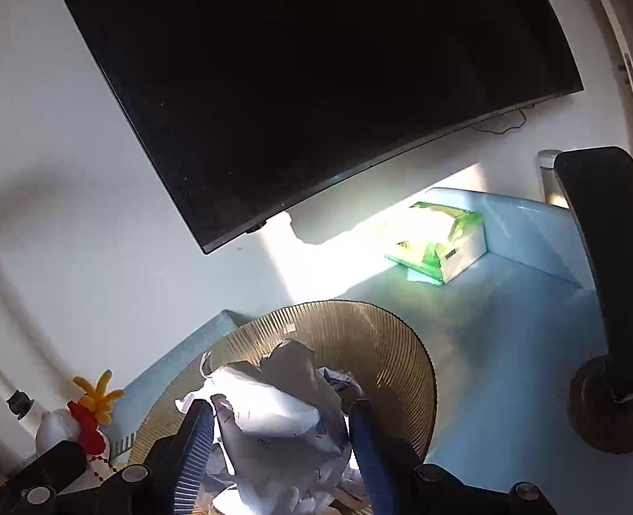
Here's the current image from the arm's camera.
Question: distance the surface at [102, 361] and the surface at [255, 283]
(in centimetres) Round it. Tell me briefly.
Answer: Around 26cm.

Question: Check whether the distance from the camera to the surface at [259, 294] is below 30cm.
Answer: no

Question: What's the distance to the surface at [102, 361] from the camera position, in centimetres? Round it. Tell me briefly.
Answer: Looks like 41cm.

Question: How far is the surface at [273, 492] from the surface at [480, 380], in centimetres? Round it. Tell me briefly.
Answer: Roughly 24cm in a straight line.

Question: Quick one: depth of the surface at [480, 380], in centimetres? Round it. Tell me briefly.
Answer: 27cm or so.

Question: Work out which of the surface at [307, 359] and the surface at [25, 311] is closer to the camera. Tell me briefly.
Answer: Going with the surface at [307, 359].

